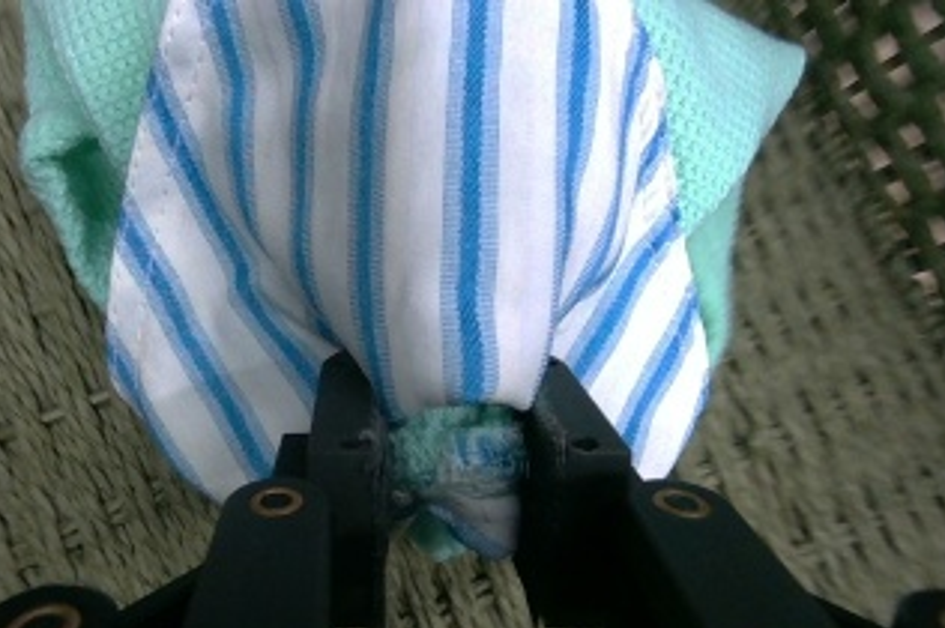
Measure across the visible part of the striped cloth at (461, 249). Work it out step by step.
True size ≈ 8.6 cm
Opposite edges: (118, 249), (683, 249)
Size in the image = 683 - 118 = 565 px
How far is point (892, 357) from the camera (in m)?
0.171
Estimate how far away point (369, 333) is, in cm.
8.5
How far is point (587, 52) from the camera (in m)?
0.081
